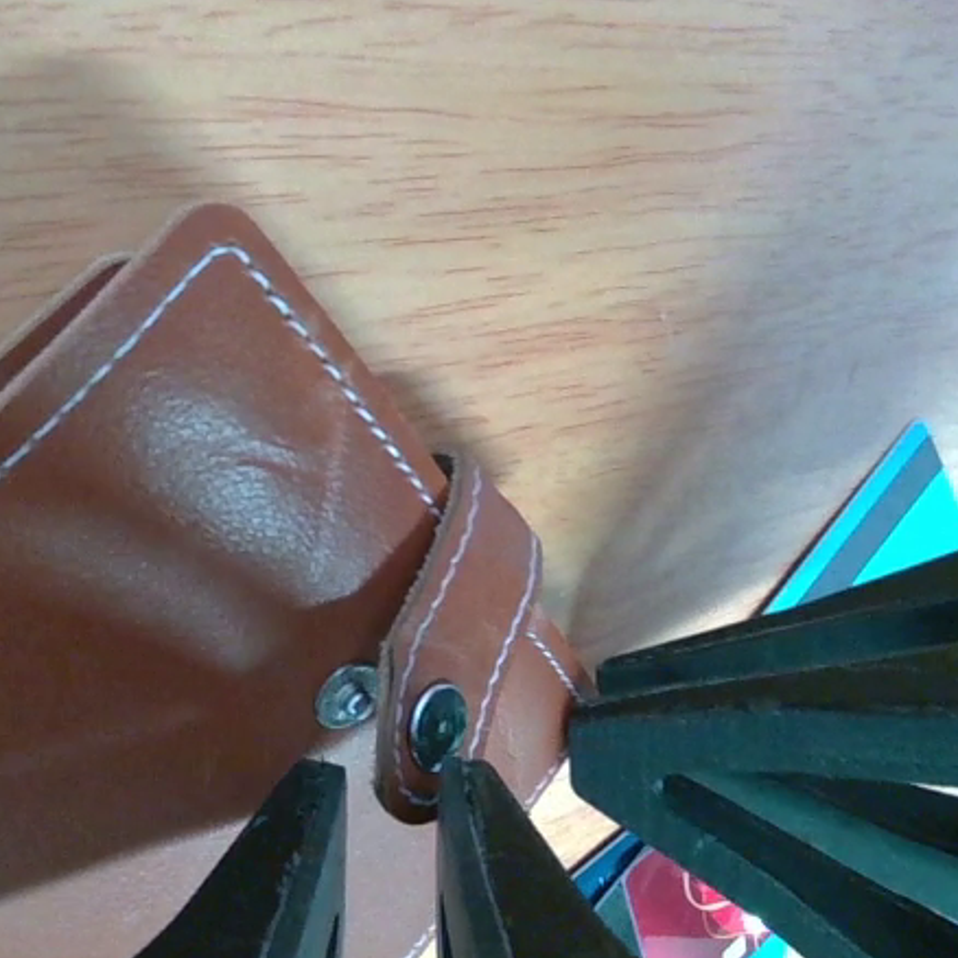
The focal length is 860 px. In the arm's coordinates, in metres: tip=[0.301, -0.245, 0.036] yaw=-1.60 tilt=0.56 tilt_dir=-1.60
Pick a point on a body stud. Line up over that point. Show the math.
Body stud: at (344, 698)
Going straight down, the gripper lands at: (392, 806)
Offset right in the picture ≈ -0.001 m
Offset up in the picture ≈ 0.010 m
Picture right, in the arm's axes = (cos(yaw), sin(yaw)) = (cos(-1.60), sin(-1.60)) = (-0.029, -1.000)
Picture up, in the arm's axes = (-sin(yaw), cos(yaw)) = (1.000, -0.029)
Move = offset right * picture right + offset up * picture up = -0.001 * (-0.029, -1.000) + 0.010 * (1.000, -0.029) = (0.010, 0.001) m
New position = tip + move = (0.301, -0.245) + (0.010, 0.001) = (0.311, -0.244) m
Distance to move = sqrt(0.010^2 + 0.001^2) = 0.010 m
Already lined up (within 0.02 m)? 0.010 < 0.02, so yes
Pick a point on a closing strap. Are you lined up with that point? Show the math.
Closing strap: at (471, 620)
Going straight down, the gripper lands at: (392, 806)
Offset right in the picture ≈ 0.012 m
Offset up in the picture ≈ 0.017 m
Picture right, in the arm's axes = (cos(yaw), sin(yaw)) = (cos(-1.60), sin(-1.60)) = (-0.029, -1.000)
Picture up, in the arm's axes = (-sin(yaw), cos(yaw)) = (1.000, -0.029)
Move = offset right * picture right + offset up * picture up = 0.012 * (-0.029, -1.000) + 0.017 * (1.000, -0.029) = (0.017, -0.012) m
New position = tip + move = (0.301, -0.245) + (0.017, -0.012) = (0.318, -0.257) m
Distance to move = sqrt(0.017^2 + (-0.012)^2) = 0.021 m
Lined up (within 0.02 m)? 0.021 >= 0.02, so no
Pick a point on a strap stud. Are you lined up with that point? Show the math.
Strap stud: at (438, 720)
Going straight down, the gripper lands at: (392, 806)
Offset right in the picture ≈ 0.006 m
Offset up in the picture ≈ 0.009 m
Picture right, in the arm's axes = (cos(yaw), sin(yaw)) = (cos(-1.60), sin(-1.60)) = (-0.029, -1.000)
Picture up, in the arm's axes = (-sin(yaw), cos(yaw)) = (1.000, -0.029)
Move = offset right * picture right + offset up * picture up = 0.006 * (-0.029, -1.000) + 0.009 * (1.000, -0.029) = (0.009, -0.006) m
New position = tip + move = (0.301, -0.245) + (0.009, -0.006) = (0.310, -0.251) m
Distance to move = sqrt(0.009^2 + (-0.006)^2) = 0.011 m
Lined up (within 0.02 m)? 0.011 < 0.02, so yes
